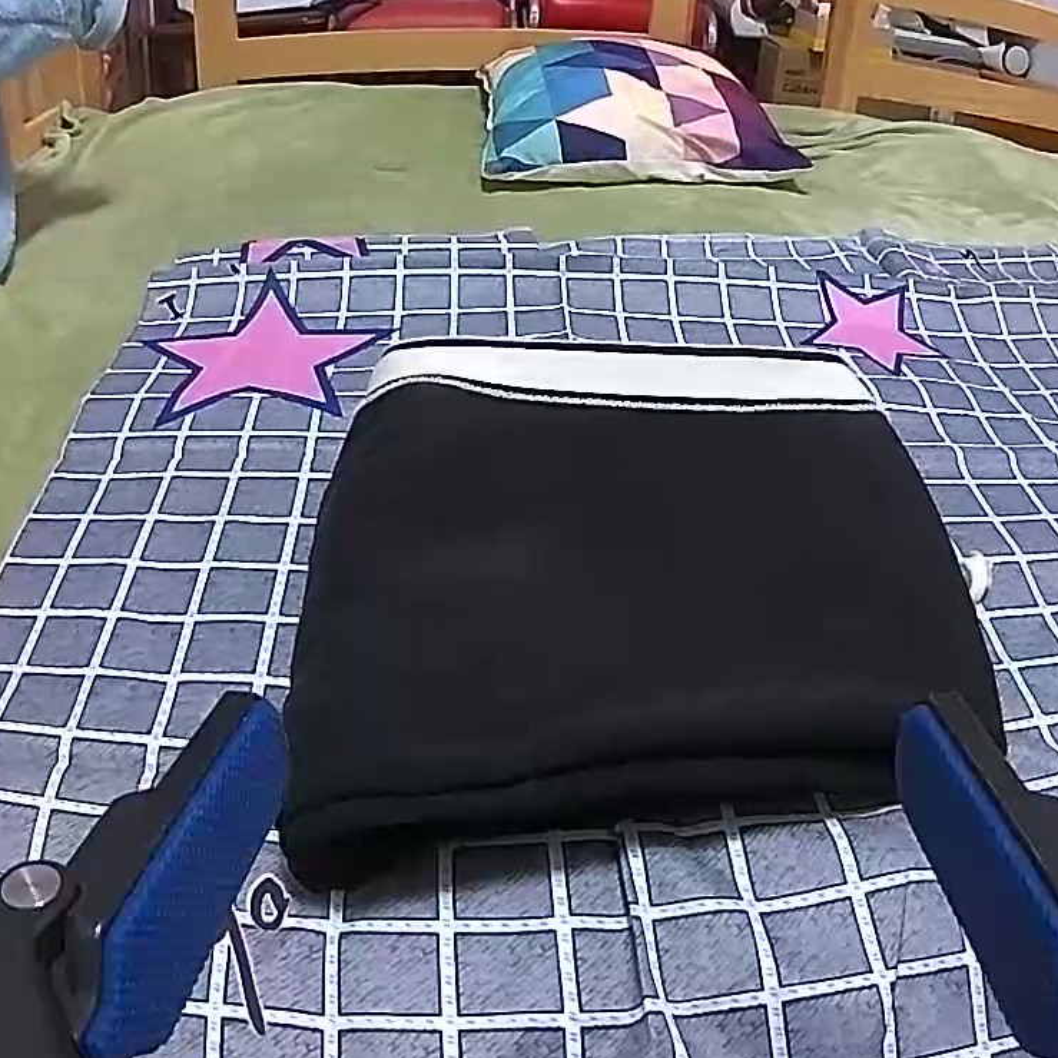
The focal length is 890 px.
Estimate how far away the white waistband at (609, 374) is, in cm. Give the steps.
Physical size ≈ 27.6 cm
Edge pixels: (376, 368), (862, 381)
Apparent size = √((862 − 376)² + (381 − 368)²) = 486 px
Depth = focal length × physical size / apparent size = 890 × 27.6 / 486 = 50.5 cm
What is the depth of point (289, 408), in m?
0.545
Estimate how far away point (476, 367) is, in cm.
47.0
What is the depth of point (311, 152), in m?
0.953
